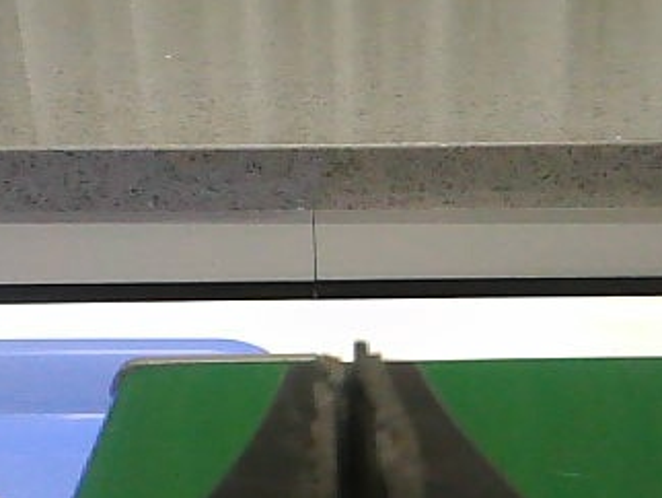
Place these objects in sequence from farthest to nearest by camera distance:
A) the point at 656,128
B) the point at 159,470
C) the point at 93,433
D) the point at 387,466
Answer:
the point at 656,128
the point at 93,433
the point at 159,470
the point at 387,466

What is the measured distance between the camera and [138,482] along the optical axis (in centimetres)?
33.7

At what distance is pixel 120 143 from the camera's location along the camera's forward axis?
1.893 ft

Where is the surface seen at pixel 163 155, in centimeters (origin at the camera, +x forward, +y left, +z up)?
(56.9, 9.5, 5.3)

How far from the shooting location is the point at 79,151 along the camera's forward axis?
0.570 meters

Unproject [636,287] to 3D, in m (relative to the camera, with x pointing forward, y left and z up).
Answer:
(0.605, -0.183, -0.023)

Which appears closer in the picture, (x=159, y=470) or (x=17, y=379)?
(x=159, y=470)

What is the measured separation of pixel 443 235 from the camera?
589 millimetres

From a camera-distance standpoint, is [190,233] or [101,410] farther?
[190,233]

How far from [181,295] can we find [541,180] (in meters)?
0.225

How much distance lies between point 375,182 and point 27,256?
21.2 cm

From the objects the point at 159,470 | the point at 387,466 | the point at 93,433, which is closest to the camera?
the point at 387,466

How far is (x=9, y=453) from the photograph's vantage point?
46.6 cm

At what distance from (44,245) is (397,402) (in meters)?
0.526

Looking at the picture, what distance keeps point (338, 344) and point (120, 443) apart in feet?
0.705

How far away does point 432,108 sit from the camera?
624 mm

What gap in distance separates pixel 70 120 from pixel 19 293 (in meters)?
0.109

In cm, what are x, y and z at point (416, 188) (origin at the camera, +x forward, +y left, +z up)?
(57.3, -4.9, 3.5)

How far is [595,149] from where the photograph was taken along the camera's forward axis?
556mm

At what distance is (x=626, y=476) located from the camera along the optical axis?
332 millimetres

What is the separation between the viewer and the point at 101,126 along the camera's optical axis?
60.7 centimetres

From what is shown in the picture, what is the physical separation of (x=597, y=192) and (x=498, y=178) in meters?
0.057

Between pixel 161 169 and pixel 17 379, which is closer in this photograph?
pixel 17 379
